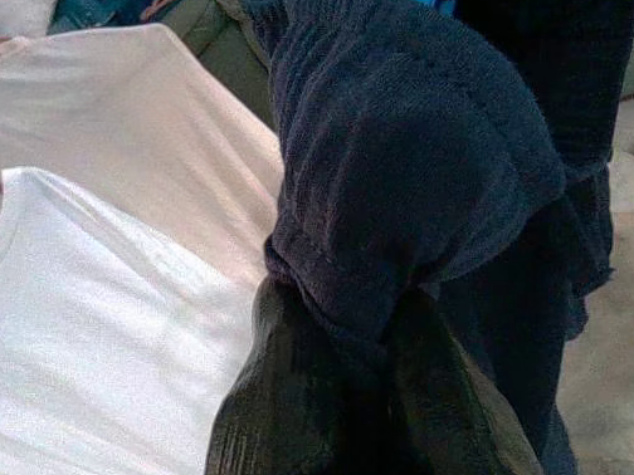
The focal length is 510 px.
### From this vantage point, how far off is the point at (326,209)?
roughly 69mm

### Find the depth of the point at (457,60).
roughly 68mm

### How far away from the viewer does the point at (331,176) sit?
roughly 69mm

